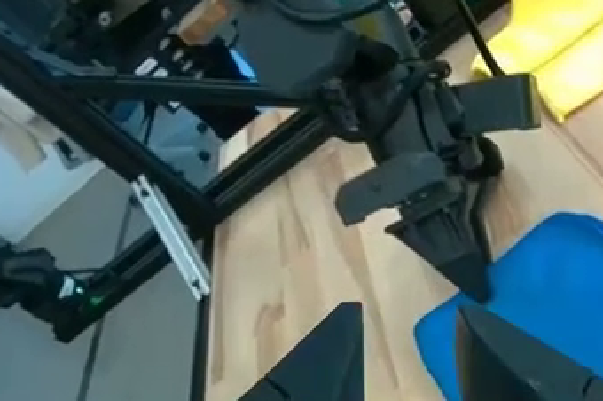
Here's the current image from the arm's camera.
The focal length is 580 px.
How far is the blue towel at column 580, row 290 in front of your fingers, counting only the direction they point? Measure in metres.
Looks like 0.210 m.
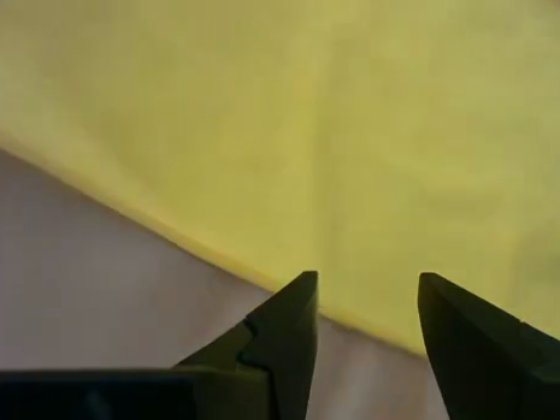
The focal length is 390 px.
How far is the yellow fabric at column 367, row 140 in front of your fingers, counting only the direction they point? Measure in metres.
Looks like 0.125 m.
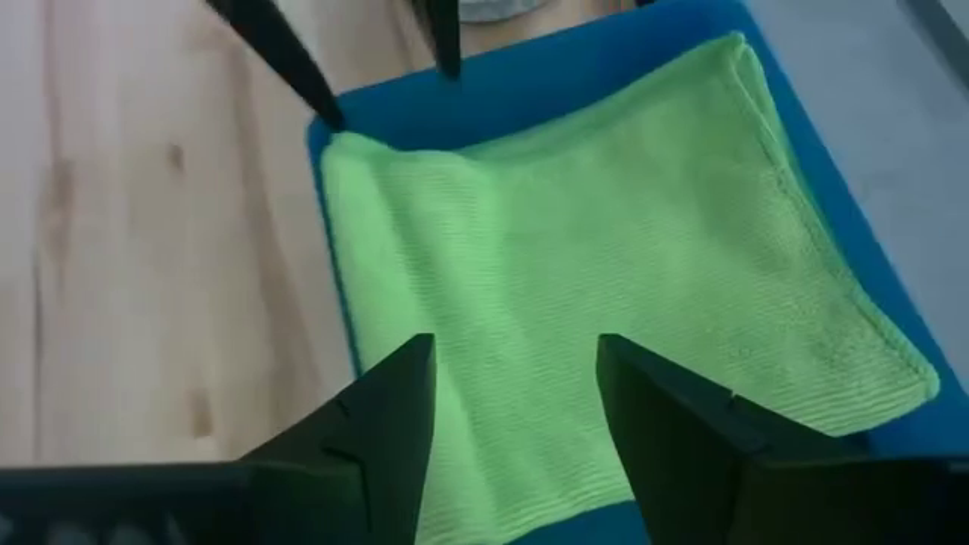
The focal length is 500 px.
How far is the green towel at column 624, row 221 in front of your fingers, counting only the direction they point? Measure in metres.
Looks like 0.095 m.
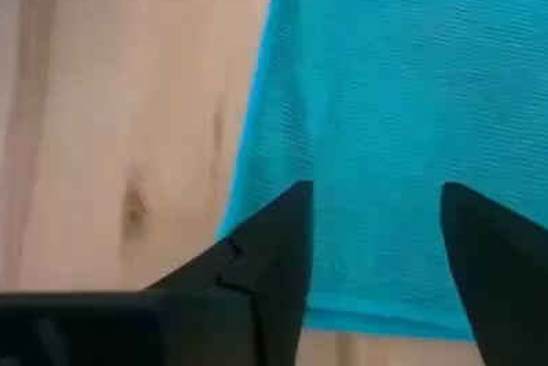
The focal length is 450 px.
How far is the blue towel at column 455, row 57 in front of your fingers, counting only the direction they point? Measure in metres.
Looks like 0.071 m.
